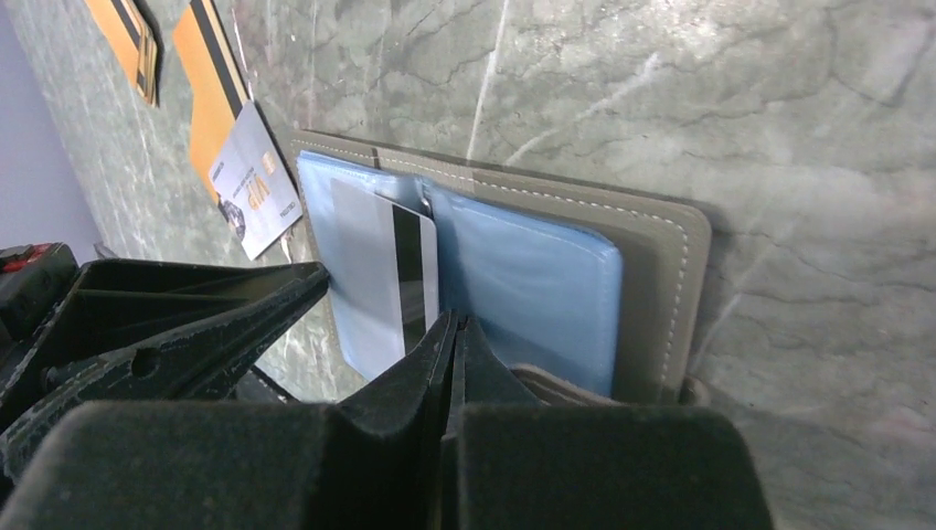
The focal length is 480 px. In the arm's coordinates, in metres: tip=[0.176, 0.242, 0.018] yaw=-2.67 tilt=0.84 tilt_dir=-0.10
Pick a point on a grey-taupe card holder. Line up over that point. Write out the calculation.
Grey-taupe card holder: pixel (658, 231)
Spot straight below the gripper: (477, 311)
Gap right in the image: about 0.053 m
Gap up in the image: about 0.043 m
Image right, in the arm's axes = (cos(yaw), sin(yaw)) = (cos(-2.67), sin(-2.67)) = (-0.891, -0.454)
Image up, in the arm's axes = (-sin(yaw), cos(yaw)) = (0.454, -0.891)
Move = gap right * image right + gap up * image up = 0.053 * (-0.891, -0.454) + 0.043 * (0.454, -0.891) = (-0.028, -0.062) m
Goal = tip + move = (0.176, 0.242) + (-0.028, -0.062) = (0.148, 0.180) m
Distance to move = sqrt((-0.028)^2 + (-0.062)^2) = 0.068 m
Lined up before the move (within 0.02 m)? 0.068 >= 0.02, so no
